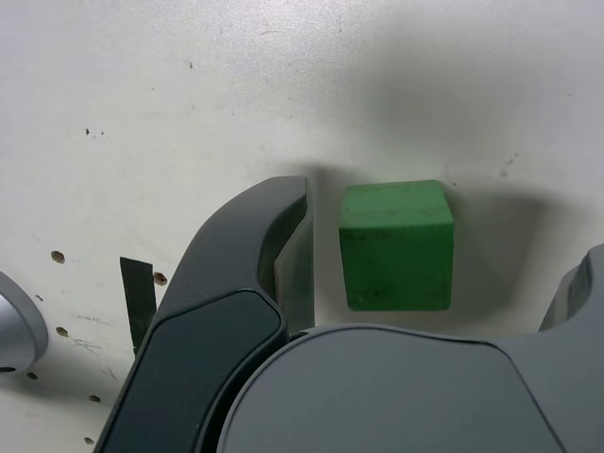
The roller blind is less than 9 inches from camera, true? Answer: Not in this picture
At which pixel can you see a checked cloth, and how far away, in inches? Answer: Not found
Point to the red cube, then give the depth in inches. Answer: No red cube in this image
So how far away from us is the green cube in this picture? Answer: Approximately 4.8 inches
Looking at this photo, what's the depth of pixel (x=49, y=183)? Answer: Approximately 7.5 inches
